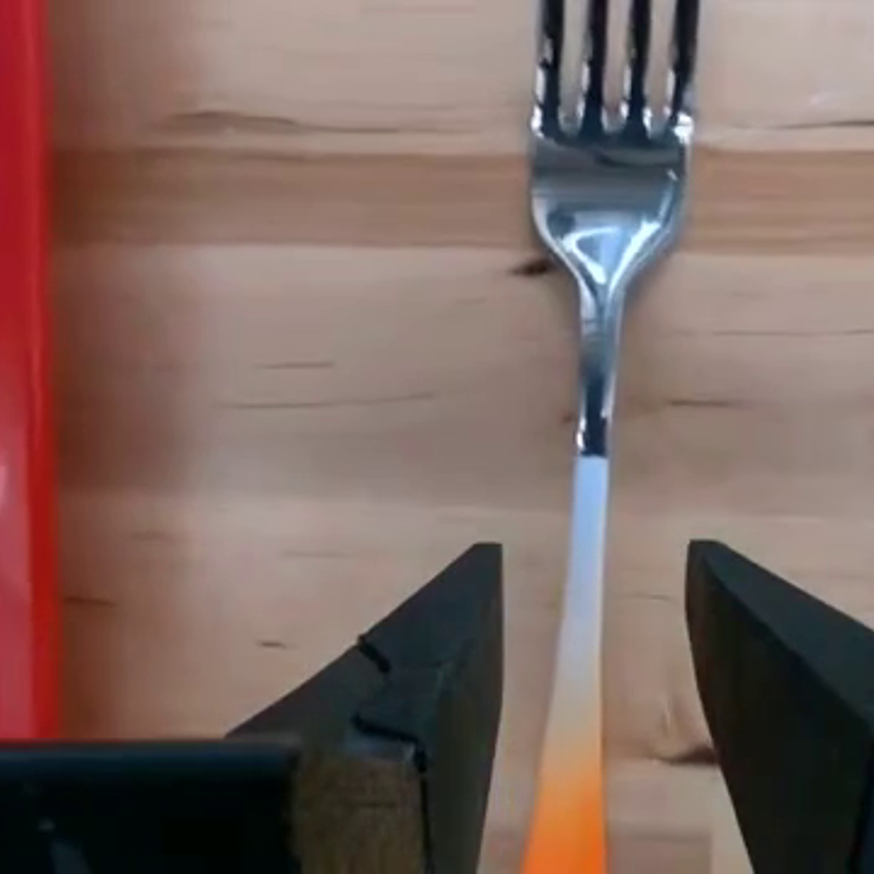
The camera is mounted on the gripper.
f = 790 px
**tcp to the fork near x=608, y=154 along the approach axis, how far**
around 4.3 cm

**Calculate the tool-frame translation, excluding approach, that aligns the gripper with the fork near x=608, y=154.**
0.2 cm to the right and 5.4 cm up

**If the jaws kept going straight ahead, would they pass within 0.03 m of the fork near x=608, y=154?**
no

